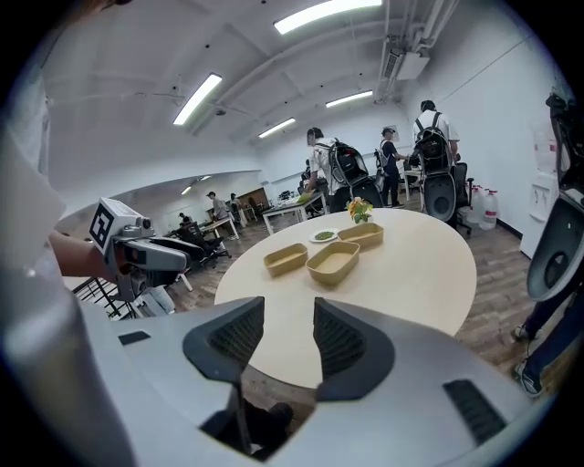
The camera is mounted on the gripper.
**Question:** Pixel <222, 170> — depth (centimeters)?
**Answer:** 400.5 centimeters.

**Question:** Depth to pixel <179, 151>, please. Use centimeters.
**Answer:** 273.4 centimeters.

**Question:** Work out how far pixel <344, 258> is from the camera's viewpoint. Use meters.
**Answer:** 0.440 meters.

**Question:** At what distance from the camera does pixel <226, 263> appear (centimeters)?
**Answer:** 265.8 centimeters.

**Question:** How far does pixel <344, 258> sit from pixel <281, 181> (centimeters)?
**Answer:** 554.5 centimeters.

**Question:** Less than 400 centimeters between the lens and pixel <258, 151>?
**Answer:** No.

